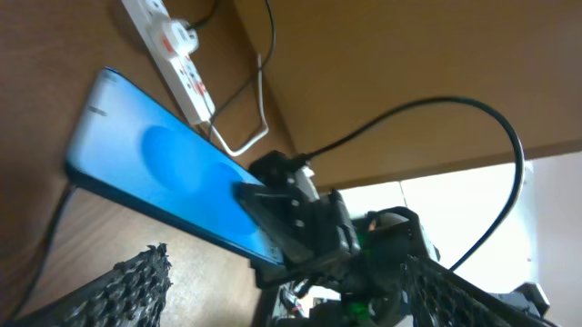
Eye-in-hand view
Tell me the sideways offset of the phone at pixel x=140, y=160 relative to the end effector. Estimate: 75 mm left.
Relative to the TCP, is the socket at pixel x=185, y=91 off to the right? no
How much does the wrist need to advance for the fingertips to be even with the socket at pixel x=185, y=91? I'd say 382 mm.
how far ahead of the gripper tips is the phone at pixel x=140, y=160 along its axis Something like 62 mm.
